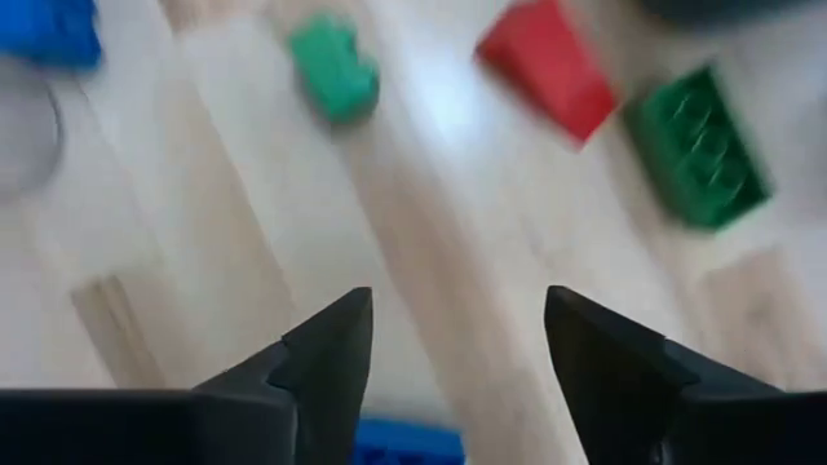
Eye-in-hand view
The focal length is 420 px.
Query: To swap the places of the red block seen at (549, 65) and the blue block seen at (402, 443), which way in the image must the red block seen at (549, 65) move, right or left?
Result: left
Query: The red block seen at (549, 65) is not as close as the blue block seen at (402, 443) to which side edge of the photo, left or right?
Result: left
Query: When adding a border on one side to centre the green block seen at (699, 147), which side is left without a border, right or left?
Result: left
